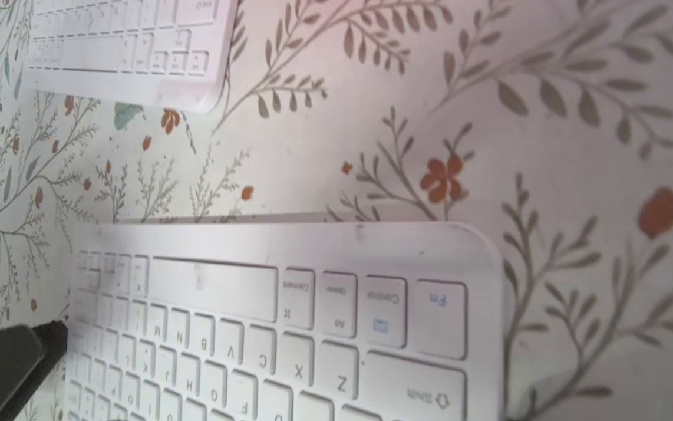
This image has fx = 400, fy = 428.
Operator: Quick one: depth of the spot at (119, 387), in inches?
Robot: about 8.0 in
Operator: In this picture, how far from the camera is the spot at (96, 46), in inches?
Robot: about 9.6 in
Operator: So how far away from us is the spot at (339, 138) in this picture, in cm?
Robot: about 13.6 cm
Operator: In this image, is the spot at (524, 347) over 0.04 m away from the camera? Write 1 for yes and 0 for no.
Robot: 1
